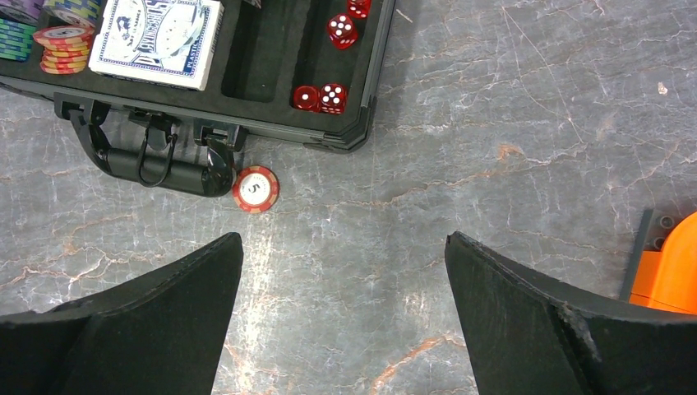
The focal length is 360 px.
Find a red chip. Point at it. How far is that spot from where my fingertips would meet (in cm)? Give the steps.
Where the fingertips would meet: pixel (342, 238), depth ≈ 15.0 cm
Red chip: pixel (255, 188), depth ≈ 29.9 cm
Ahead = object depth - fingertip depth = 29.9 - 15.0 = 14.9 cm
Right of the fingertips ≈ -7.5 cm
Down from the fingertips ≈ -2.5 cm
Distance = sqrt(ahead^2 + right^2 + down^2) = sqrt(14.9^2 + (-7.5)^2 + (-2.5)^2) = 16.9 cm
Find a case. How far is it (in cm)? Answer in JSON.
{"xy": [277, 53], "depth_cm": 27.3}
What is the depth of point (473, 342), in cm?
11.8
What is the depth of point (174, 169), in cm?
28.7
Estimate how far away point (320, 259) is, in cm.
29.0
